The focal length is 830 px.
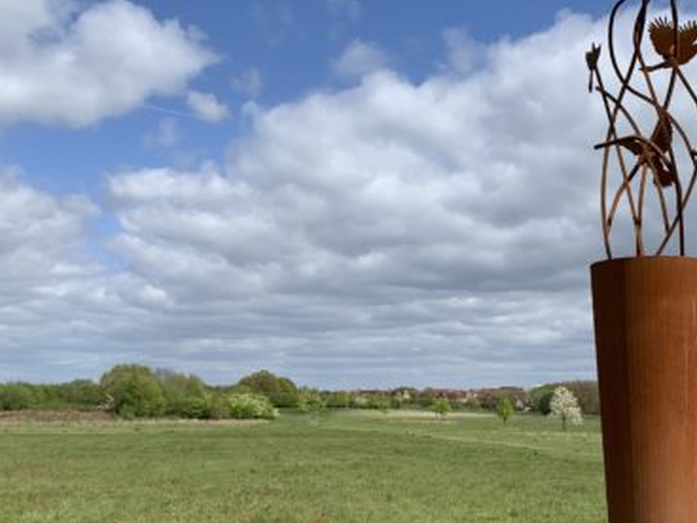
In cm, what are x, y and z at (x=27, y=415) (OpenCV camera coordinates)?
(-3021, 1466, 7927)

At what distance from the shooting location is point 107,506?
19.7 m

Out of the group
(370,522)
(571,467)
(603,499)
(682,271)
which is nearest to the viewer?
(682,271)

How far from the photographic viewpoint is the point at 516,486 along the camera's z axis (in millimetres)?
25209

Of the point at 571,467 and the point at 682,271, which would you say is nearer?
the point at 682,271

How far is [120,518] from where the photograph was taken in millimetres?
17870

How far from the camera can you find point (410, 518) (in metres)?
18.2

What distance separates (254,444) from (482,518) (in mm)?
28570

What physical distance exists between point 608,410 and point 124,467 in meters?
24.8

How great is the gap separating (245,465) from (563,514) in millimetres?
15787

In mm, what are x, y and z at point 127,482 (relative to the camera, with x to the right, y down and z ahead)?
(-6709, 6751, 25332)

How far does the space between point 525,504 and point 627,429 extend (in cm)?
1209

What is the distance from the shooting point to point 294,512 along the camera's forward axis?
18.8 metres

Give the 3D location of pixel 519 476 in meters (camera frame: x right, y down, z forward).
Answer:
(6.04, 7.57, 28.42)

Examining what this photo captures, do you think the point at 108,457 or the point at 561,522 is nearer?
the point at 561,522

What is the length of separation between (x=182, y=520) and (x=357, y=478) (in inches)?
401

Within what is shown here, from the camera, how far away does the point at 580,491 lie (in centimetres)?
2373

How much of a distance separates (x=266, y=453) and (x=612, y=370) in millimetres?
30159

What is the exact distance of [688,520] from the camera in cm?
926

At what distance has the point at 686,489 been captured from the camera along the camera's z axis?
9291 millimetres

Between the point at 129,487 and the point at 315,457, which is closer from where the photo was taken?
the point at 129,487

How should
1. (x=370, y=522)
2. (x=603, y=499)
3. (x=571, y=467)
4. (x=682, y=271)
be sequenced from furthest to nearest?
(x=571, y=467) > (x=603, y=499) > (x=370, y=522) > (x=682, y=271)

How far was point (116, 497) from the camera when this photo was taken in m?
21.6
